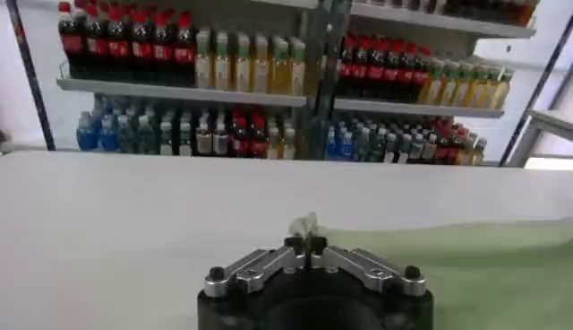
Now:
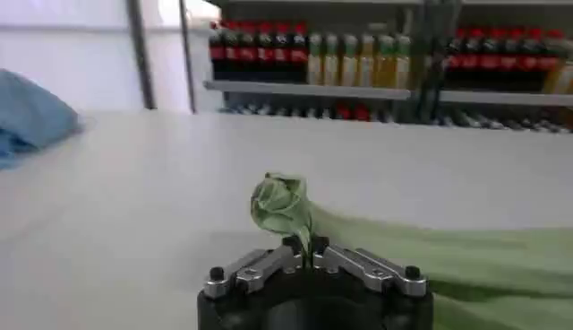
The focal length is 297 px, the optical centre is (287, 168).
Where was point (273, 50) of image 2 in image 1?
[151, 46]
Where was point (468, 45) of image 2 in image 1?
[358, 55]
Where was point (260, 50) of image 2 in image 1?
[134, 45]
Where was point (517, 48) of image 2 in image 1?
[398, 62]
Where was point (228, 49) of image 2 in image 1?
[90, 41]
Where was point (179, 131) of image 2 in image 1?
out of view
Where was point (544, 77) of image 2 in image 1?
[419, 89]
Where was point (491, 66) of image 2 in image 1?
[378, 77]
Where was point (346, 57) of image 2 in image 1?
[238, 60]
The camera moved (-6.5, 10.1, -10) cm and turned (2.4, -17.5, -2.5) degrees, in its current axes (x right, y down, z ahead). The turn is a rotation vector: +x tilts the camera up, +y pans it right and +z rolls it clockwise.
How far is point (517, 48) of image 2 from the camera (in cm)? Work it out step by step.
In image 1: (398, 62)
Lens distortion: small
Without the rotation = (398, 62) rotated by (-2.4, 17.5, 2.5) degrees = (522, 65)
Shift in y = 65 - 48 = 17 px
Pixels from centre = 65 - 168 = -103 px
Depth = (focal length · move down - pixels from centre · move ahead) / shift = (297 · 10.1 - (-103) · (-10)) / 17 = (2999.7 - 1030) / 17 = 1969.7 / 17 = 115.9 cm
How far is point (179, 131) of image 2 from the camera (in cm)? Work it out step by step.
In image 1: out of view, so can't triangulate
Estimated depth ≈ 53.3 cm
